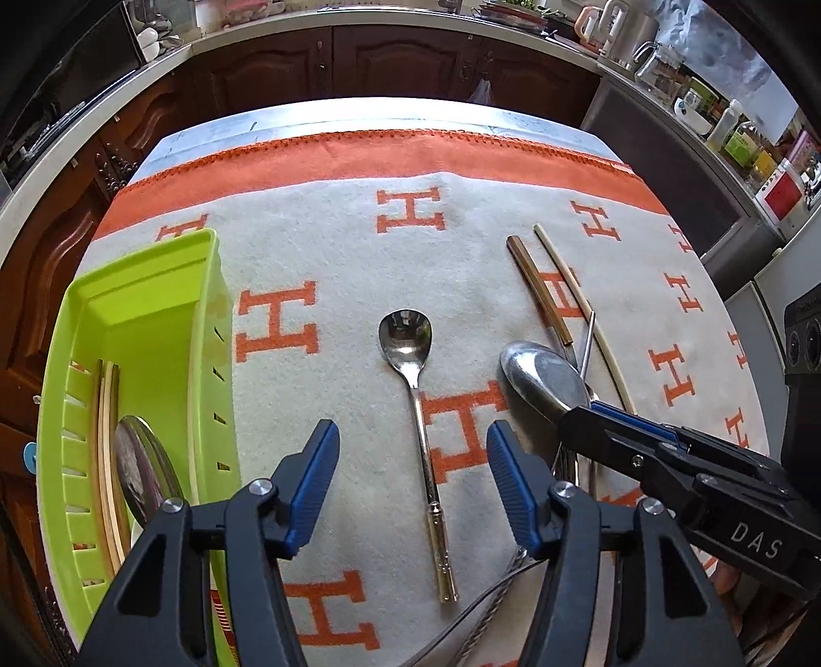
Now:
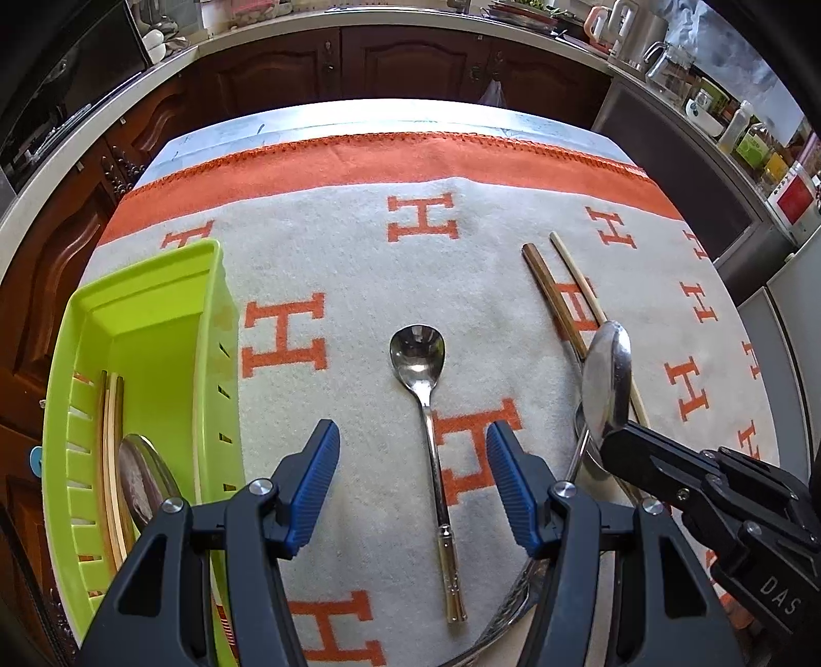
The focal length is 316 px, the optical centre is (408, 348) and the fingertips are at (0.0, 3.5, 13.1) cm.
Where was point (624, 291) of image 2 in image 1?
[608, 280]
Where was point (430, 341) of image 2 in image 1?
[418, 324]
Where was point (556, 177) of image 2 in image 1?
[542, 172]
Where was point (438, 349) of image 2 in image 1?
[425, 331]
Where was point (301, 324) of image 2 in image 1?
[294, 310]
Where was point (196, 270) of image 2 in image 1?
[193, 259]
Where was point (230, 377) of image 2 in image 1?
[224, 362]
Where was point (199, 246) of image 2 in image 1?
[196, 235]
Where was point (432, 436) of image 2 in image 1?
[420, 416]
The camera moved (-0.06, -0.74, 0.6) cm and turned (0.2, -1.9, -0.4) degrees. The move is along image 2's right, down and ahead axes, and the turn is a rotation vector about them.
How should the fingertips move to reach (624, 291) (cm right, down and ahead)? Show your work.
In image 1: (608, 280)
Lens distortion: large, but it mostly cancels out here
Corrected for the turn = (608, 280) rotated by (-0.2, 1.9, 0.4) degrees = (623, 281)
Shift in y = 281 - 291 = -10 px
Pixels from centre = 281 - 348 = -67 px
Depth = (focal length * move down - pixels from centre * move ahead) / shift = (316 * (-0.74) - (-67) * 0.6) / (-10) = (-233.84 - (-40.2)) / (-10) = -193.64 / (-10) = 19.4 cm
Right of the camera: about 16.2 cm
Down from the camera: about -4.3 cm
From the fingertips = (right, down, depth) - fingertips = (16.2, -4.3, 19.4) - (0.0, 3.5, 13.1) = (16.2, -7.8, 6.3) cm
Would closing now pinch that exact spot? no
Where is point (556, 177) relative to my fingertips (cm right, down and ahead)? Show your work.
In image 1: (542, 172)
Lens distortion: too large to triangulate
Depth by eye: about 24.4 cm
Right of the camera: about 14.0 cm
Down from the camera: about -16.2 cm
From the fingertips = (right, down, depth) - fingertips = (14.0, -16.2, 24.4) - (0.0, 3.5, 13.1) = (14.0, -19.7, 11.3) cm
Would closing now pinch that exact spot? no
